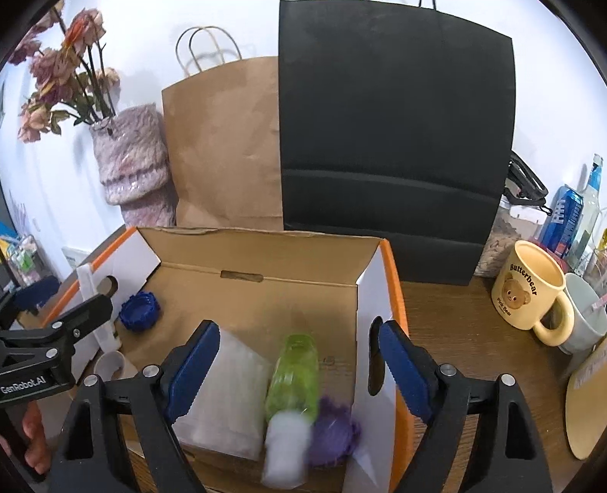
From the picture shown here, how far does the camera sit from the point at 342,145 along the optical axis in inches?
8.39

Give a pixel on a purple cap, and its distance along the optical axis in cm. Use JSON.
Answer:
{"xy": [334, 431], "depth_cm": 12.1}

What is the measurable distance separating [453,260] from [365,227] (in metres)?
0.122

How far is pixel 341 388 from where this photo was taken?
0.551ft

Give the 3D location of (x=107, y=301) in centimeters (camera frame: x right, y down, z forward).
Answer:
(-12.7, 3.4, 11.0)

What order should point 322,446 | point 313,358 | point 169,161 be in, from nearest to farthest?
point 322,446
point 313,358
point 169,161

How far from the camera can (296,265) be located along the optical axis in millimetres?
263

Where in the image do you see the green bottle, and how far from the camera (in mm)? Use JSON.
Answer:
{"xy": [294, 377], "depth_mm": 150}

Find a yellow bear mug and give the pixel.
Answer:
(530, 289)

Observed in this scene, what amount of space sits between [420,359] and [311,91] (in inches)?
8.87

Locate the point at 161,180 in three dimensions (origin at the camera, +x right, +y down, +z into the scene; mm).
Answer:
(-227, -109, 320)

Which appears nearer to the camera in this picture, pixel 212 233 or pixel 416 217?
pixel 416 217

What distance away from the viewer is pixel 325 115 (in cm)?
20.0

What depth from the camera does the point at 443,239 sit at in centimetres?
23.8

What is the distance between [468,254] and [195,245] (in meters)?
0.339

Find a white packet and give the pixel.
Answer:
(227,396)

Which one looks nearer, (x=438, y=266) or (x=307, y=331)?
(x=307, y=331)

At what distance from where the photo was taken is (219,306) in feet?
0.807

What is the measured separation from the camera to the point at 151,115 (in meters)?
0.270

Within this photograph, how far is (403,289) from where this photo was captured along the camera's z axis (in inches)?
10.37

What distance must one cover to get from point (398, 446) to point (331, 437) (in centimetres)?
5.4
